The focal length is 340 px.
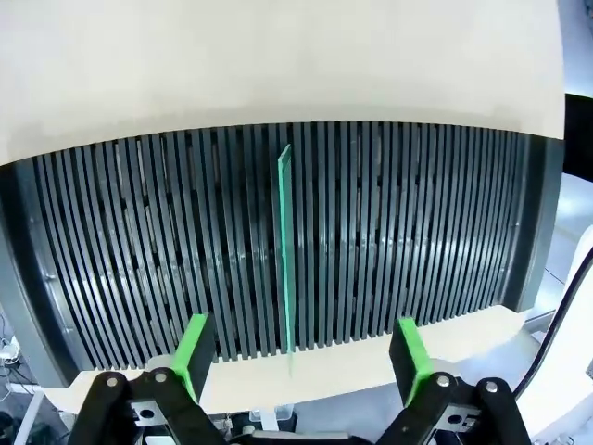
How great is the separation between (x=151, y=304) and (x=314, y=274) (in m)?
0.122

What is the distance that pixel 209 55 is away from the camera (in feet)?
0.639

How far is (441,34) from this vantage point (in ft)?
0.723

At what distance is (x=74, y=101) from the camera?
0.182 m

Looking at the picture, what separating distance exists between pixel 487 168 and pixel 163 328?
0.292m

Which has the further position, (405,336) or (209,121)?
(209,121)

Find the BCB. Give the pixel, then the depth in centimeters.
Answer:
(285, 250), 22.5 centimeters

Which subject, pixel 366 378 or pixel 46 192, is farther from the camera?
pixel 366 378

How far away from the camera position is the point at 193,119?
0.207 metres

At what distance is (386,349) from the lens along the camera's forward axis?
0.310 metres

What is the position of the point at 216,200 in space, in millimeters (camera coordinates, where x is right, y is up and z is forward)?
(-52, 20, 210)

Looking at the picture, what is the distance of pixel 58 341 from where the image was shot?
20.1cm

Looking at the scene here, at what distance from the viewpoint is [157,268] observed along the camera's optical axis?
0.215 m

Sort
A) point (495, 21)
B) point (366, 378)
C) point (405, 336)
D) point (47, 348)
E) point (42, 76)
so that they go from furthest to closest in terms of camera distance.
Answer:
1. point (366, 378)
2. point (495, 21)
3. point (47, 348)
4. point (42, 76)
5. point (405, 336)

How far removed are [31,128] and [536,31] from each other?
0.469m

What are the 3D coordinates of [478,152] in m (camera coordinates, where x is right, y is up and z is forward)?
(0.150, 0.065, 0.238)

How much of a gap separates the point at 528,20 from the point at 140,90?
1.203 feet

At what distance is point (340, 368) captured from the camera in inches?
12.03
